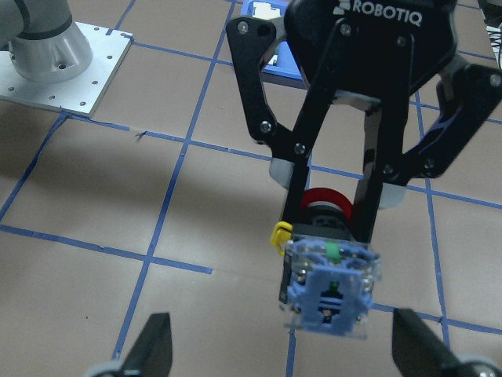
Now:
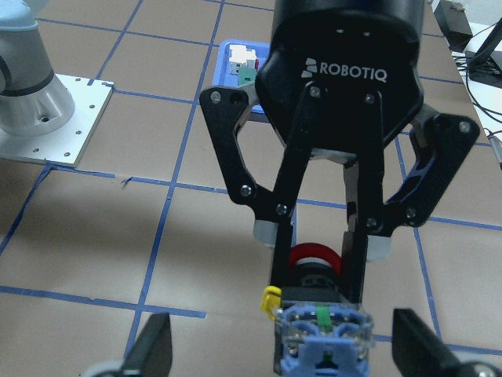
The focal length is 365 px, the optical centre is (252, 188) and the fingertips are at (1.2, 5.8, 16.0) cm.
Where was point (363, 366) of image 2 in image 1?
[367, 298]
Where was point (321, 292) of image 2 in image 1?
[331, 230]
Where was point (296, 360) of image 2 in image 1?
[302, 287]
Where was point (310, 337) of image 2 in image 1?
[318, 265]
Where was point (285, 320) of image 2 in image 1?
[295, 250]
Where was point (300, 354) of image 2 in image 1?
[307, 281]
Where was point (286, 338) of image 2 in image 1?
[295, 264]
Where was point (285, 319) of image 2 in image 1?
[295, 249]
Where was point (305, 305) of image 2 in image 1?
[315, 240]
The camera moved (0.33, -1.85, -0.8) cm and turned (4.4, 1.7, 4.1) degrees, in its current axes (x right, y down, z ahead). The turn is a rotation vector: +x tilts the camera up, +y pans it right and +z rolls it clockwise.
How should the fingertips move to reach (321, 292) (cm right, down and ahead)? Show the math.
In image 1: (331, 230)
Lens distortion: small
Corrected for the turn = (331, 230) rotated by (-4.4, -1.7, -4.1) degrees = (324, 253)
Shift in y = 253 - 292 = -39 px
Pixels from centre = 253 - 188 = 65 px
Depth = (focal length · move down - pixels from centre · move ahead) / shift = (365 · (-1.85) - 65 · (-0.8)) / (-39) = (-675.25 - (-52)) / (-39) = -623.25 / (-39) = 16.0 cm
Right of the camera = (x - centre x) · depth / focal length = (321 - 252) · 16.0 / 365 = 3.0 cm
Down from the camera = (y - centre y) · depth / focal length = (292 - 188) · 16.0 / 365 = 4.6 cm
From the fingertips = (right, down, depth) - fingertips = (3.0, 4.6, 16.0) - (1.2, 5.8, 16.0) = (1.8, -1.2, 0.0) cm
Between the fingers? maybe
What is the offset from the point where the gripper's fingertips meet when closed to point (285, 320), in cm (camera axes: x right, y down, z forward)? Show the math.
In image 1: (295, 250)
Lens distortion: small
Corrected for the turn = (295, 250) rotated by (-4.4, -1.7, -4.1) degrees = (290, 276)
Shift in y = 276 - 320 = -44 px
Pixels from centre = 276 - 188 = 88 px
Depth = (focal length · move down - pixels from centre · move ahead) / shift = (365 · (-1.85) - 88 · (-0.8)) / (-44) = (-675.25 - (-70.4)) / (-44) = -604.85 / (-44) = 13.7 cm
Right of the camera = (x - centre x) · depth / focal length = (285 - 252) · 13.7 / 365 = 1.2 cm
Down from the camera = (y - centre y) · depth / focal length = (320 - 188) · 13.7 / 365 = 5.0 cm
From the fingertips = (right, down, depth) - fingertips = (1.2, 5.0, 13.7) - (1.2, 5.8, 16.0) = (0.0, -0.8, -2.3) cm
Between the fingers? maybe
